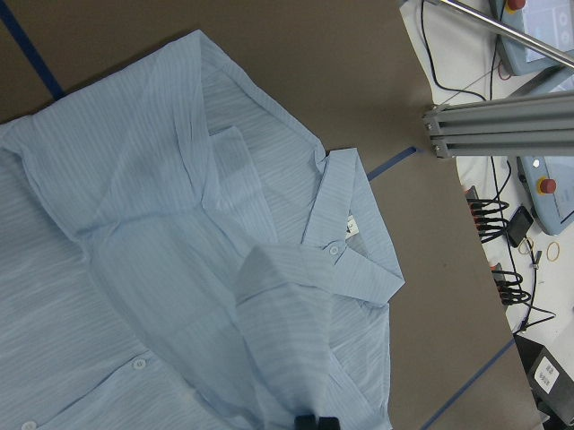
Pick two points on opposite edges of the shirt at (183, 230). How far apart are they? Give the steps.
Actual span ≈ 42.4 cm
Endpoints: (5, 230), (386, 230)
Span in pixels = 386 - 5 = 381 px
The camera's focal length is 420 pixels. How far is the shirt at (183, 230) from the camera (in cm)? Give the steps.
Depth = focal length × actual span / span in pixels = 420 × 42.4 / 381 = 46.7 cm
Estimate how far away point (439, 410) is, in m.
0.656
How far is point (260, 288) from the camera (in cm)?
22.8
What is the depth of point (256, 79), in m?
0.451
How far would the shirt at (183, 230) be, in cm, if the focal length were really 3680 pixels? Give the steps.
Depth = focal length × actual span / span in pixels = 3680 × 42.4 / 381 = 409.5 cm
